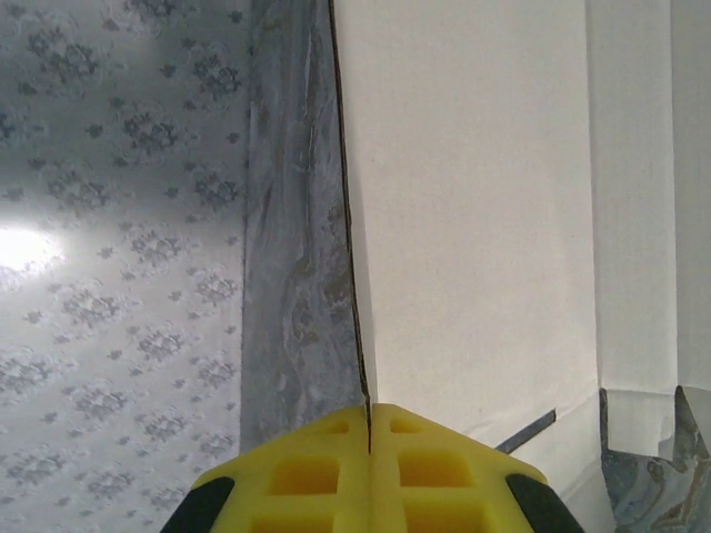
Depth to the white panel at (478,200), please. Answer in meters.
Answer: I'd estimate 0.131 meters.
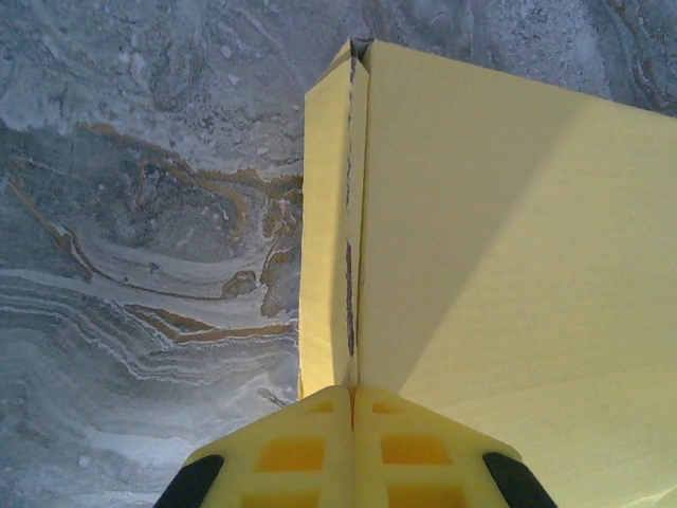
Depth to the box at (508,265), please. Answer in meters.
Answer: I'd estimate 0.112 meters.
